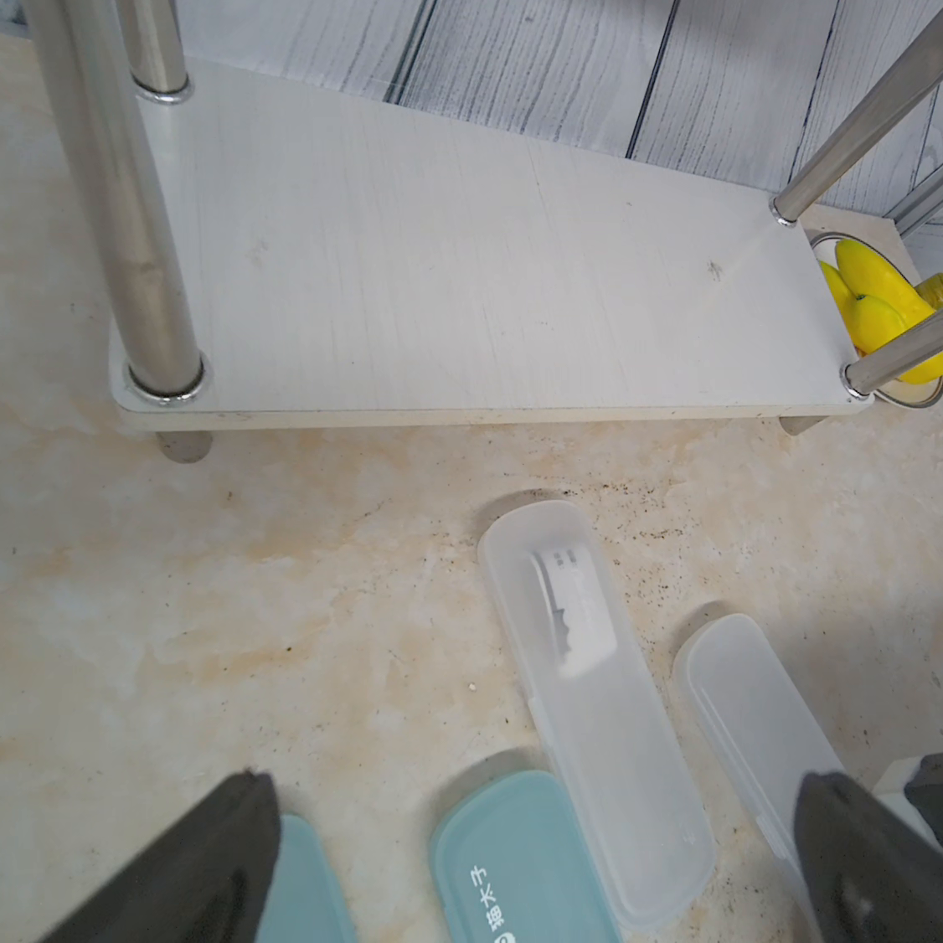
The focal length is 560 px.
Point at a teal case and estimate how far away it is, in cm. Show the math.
Pixel: (509, 857)
Opposite edges: (442, 905), (587, 850)
Size in pixels = √((587 - 442)² + (905 - 850)²) = 155 px
Physical size ≈ 7.4 cm
Depth = focal length × physical size / size in pixels = 560 × 7.4 / 155 = 26.7 cm
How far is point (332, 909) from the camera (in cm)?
23.6
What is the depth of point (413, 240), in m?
0.311
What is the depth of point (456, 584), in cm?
32.1
